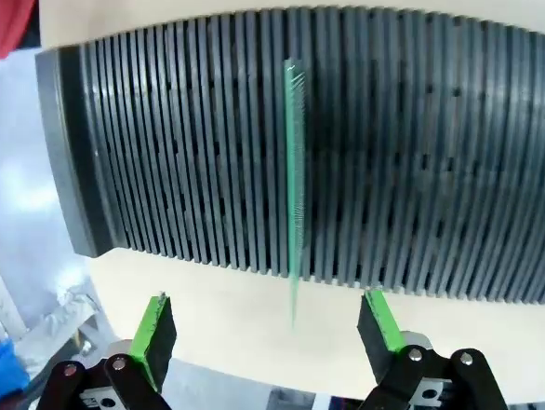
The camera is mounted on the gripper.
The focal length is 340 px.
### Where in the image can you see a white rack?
No white rack visible

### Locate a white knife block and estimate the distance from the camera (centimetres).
Can't see any white knife block

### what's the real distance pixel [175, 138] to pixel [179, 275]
12.7 cm

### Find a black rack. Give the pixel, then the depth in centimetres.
[157, 144], 22.0 cm

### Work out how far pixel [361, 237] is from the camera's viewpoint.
20.7 cm

